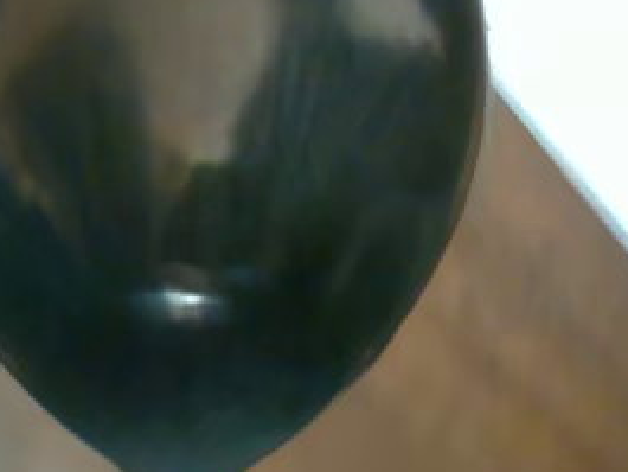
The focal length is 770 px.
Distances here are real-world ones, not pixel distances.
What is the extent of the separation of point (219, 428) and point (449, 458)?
0.296 m

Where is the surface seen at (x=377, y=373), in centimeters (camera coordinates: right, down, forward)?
(2.6, 6.0, 33.8)

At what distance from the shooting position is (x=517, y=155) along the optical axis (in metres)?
0.388

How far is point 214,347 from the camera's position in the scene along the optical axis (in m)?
0.081

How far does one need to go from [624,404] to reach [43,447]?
0.300m

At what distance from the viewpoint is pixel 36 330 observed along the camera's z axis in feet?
0.257

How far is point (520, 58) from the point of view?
14.91 inches

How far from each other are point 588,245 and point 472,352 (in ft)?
0.292

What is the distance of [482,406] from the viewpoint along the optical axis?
1.212 feet

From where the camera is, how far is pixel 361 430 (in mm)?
332

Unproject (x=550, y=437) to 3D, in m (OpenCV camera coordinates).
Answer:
(0.113, 0.098, 0.392)

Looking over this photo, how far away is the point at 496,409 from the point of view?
374 millimetres

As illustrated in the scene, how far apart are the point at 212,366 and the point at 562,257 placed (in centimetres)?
34.5

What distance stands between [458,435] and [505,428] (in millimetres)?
29

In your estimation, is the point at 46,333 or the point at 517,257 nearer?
the point at 46,333

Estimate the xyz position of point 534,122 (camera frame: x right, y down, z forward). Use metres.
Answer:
(0.101, -0.053, 0.394)

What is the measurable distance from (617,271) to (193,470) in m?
0.377

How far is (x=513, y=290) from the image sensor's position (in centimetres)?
38.3

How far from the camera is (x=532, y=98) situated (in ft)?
1.290
